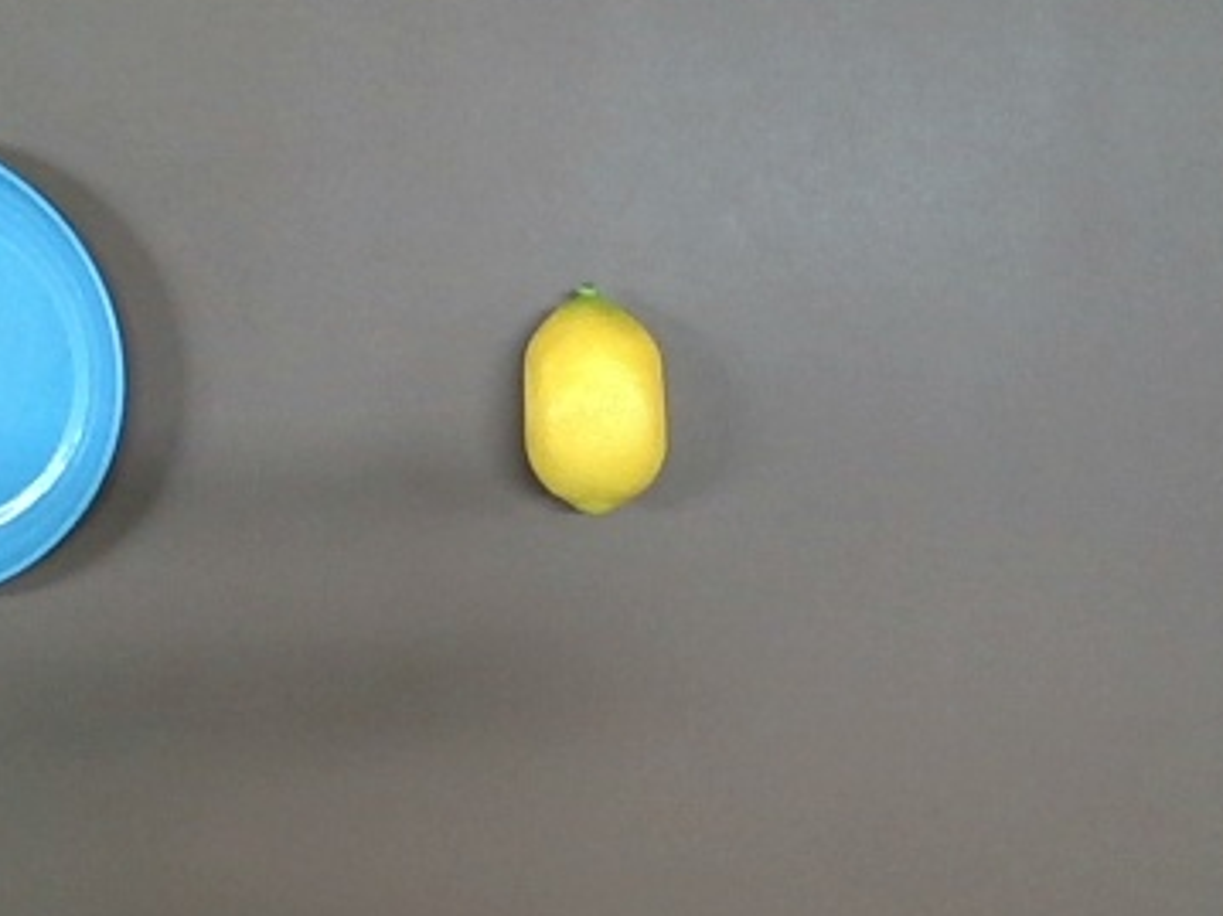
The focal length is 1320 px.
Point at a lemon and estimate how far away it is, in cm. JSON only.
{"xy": [594, 372], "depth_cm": 51.4}
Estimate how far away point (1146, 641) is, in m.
0.597
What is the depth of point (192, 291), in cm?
56.2
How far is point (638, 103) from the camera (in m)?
0.555
